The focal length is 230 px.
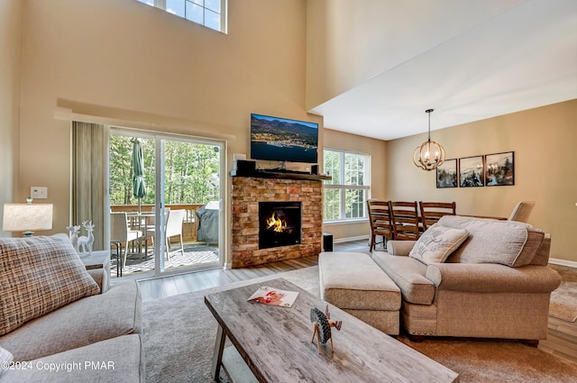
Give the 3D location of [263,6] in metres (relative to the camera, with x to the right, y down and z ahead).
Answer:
(-0.42, -3.10, 3.89)

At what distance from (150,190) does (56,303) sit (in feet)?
6.66

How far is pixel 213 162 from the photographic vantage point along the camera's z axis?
3.54 metres

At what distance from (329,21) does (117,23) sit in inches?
120

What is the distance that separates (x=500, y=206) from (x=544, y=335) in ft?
11.2

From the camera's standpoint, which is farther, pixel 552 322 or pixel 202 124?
pixel 202 124

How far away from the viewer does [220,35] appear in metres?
3.51

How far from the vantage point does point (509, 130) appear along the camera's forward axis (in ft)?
13.6

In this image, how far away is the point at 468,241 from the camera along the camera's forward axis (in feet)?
6.66

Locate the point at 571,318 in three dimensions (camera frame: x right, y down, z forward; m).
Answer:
(2.47, 1.11, 2.03)

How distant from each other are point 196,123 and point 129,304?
2514 mm

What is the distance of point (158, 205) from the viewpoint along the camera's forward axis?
10.2 ft

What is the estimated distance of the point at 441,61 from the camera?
2658 mm

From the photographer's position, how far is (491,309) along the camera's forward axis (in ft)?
5.35

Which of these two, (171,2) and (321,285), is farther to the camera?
(171,2)

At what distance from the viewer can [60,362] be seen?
0.89 metres

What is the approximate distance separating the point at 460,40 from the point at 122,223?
434 centimetres

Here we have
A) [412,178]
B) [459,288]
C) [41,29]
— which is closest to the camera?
[459,288]

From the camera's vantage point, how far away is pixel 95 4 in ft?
8.94

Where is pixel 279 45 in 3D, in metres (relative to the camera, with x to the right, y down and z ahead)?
(-0.16, -2.53, 4.02)

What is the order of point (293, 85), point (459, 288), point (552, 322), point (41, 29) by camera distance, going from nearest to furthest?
point (459, 288), point (552, 322), point (41, 29), point (293, 85)

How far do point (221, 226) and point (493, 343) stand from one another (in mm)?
3130
